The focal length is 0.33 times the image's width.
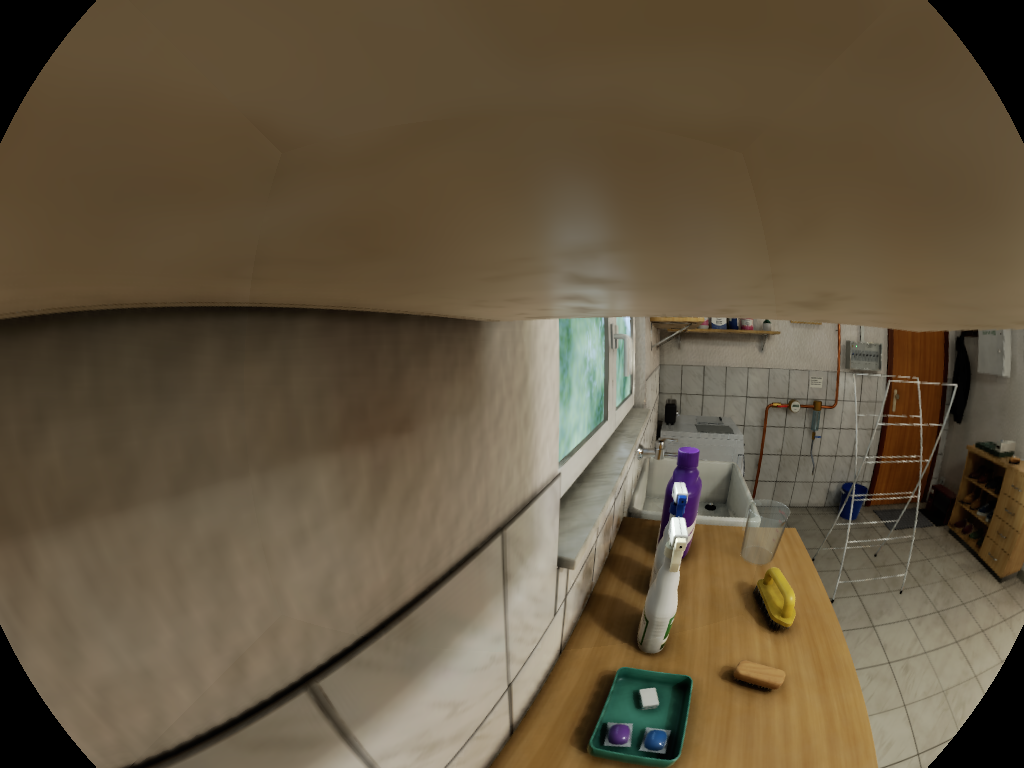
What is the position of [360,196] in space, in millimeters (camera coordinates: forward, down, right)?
(31, -21, -17)

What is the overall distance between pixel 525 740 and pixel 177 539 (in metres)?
0.53

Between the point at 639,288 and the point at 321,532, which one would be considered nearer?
the point at 639,288

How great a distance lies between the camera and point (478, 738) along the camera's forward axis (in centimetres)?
23.6

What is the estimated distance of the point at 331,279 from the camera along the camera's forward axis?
0.07 meters

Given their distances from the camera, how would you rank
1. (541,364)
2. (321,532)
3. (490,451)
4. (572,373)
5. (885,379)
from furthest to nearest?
(885,379) → (572,373) → (541,364) → (490,451) → (321,532)

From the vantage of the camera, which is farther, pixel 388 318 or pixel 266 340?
pixel 388 318

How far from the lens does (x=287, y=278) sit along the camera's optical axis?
0.06 metres

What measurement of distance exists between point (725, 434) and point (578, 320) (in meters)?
1.82

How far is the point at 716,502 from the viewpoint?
1413 mm

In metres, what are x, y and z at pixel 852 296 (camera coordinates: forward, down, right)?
(0.063, -0.026, 0.102)

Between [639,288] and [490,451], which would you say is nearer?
[639,288]

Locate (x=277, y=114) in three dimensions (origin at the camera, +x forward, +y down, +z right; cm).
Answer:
(1.5, -1.9, -1.7)

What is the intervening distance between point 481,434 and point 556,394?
16.2 centimetres

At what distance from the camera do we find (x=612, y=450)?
2.930 feet

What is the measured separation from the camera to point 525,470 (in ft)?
1.06

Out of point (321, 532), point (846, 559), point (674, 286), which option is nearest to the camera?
point (674, 286)

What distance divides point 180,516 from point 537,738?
0.54 m

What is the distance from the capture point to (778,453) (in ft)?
7.54

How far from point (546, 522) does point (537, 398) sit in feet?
0.49

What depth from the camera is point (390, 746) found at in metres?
0.13

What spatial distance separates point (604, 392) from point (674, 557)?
1.754 ft

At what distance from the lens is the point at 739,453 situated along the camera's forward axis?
1862 millimetres
